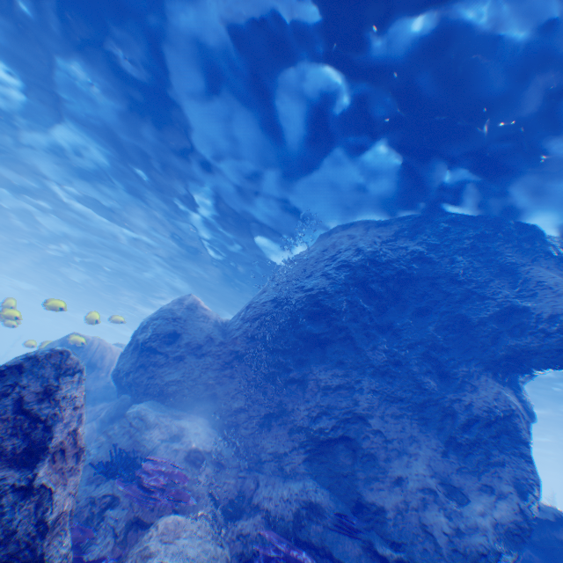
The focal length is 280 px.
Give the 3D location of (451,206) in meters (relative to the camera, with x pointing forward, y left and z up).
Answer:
(9.17, -5.55, 2.45)

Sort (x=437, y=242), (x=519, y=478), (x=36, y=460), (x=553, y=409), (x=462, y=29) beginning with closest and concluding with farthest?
(x=36, y=460) → (x=462, y=29) → (x=519, y=478) → (x=437, y=242) → (x=553, y=409)

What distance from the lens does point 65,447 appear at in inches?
163

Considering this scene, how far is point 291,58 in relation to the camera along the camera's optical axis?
6.84 m

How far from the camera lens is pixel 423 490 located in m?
6.08

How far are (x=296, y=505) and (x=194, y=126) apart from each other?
10.9 m

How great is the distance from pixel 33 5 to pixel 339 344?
12370 mm

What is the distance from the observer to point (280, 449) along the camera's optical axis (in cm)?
727

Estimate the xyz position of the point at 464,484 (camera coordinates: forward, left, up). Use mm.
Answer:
(6316, -4116, -4550)

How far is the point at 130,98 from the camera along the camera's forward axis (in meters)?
8.98

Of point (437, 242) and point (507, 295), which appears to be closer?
point (507, 295)

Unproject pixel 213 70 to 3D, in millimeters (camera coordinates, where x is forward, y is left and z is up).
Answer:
(7574, 1834, 5669)

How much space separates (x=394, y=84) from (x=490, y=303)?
647 cm

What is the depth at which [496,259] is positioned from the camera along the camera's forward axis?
8797 mm

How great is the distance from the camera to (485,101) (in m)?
6.54

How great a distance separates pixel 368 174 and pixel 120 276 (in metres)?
21.9

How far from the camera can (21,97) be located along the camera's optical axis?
10109 mm

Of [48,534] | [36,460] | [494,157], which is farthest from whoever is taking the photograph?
[494,157]

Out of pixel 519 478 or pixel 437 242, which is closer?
pixel 519 478

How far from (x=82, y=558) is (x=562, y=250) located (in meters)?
13.6

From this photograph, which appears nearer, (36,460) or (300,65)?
(36,460)

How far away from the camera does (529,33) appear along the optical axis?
543 cm

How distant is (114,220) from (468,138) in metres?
16.6
